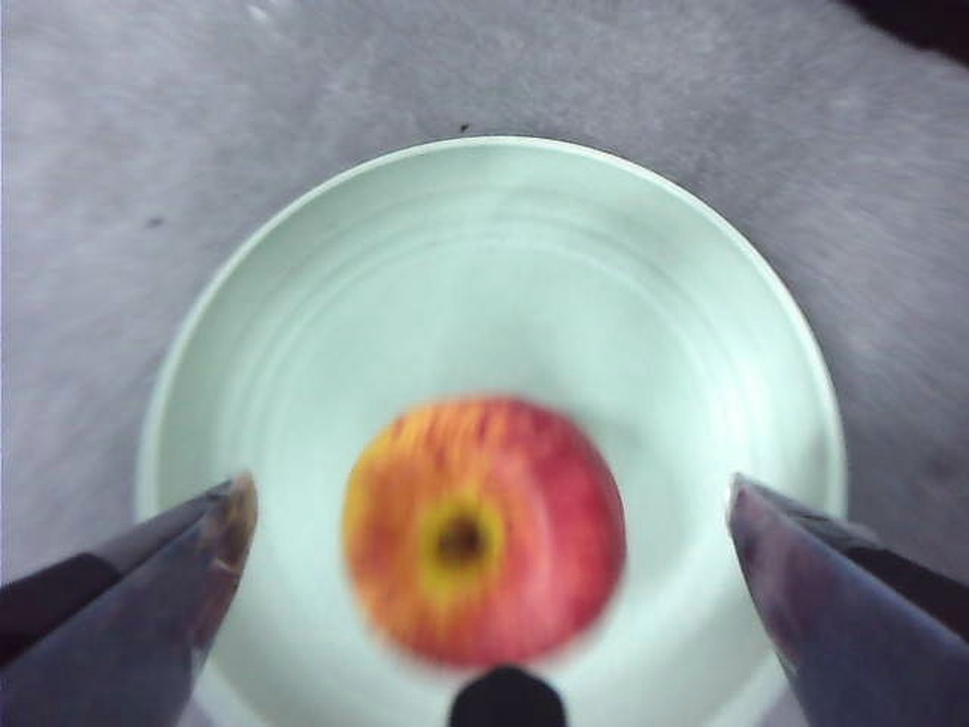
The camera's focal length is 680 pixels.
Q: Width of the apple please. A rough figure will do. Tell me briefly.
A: 0.06 m, roughly.
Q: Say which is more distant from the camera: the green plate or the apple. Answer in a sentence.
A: It would be the green plate.
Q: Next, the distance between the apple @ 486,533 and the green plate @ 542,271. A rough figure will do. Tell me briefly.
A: Close to 0.11 m.
